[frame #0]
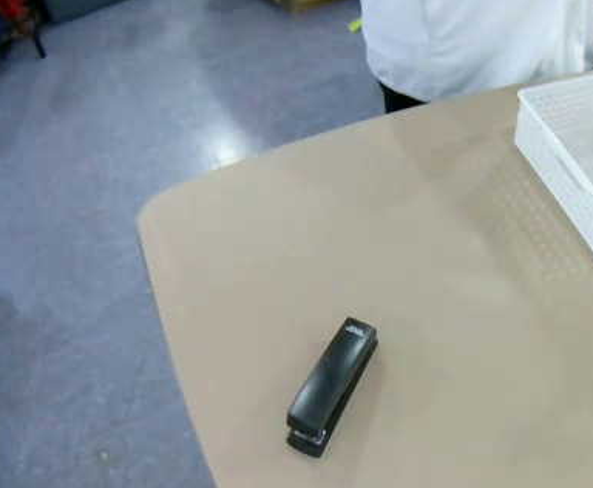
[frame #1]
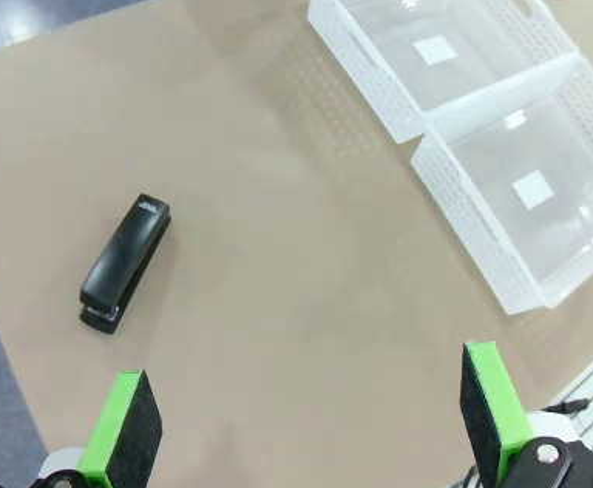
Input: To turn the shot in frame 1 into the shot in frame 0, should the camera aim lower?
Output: no
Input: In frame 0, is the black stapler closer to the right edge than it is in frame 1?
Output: yes
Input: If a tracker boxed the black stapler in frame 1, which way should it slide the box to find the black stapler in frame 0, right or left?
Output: right
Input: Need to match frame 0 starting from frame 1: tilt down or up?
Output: up
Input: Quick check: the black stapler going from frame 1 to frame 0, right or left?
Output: right
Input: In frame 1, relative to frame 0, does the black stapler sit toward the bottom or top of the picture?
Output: top
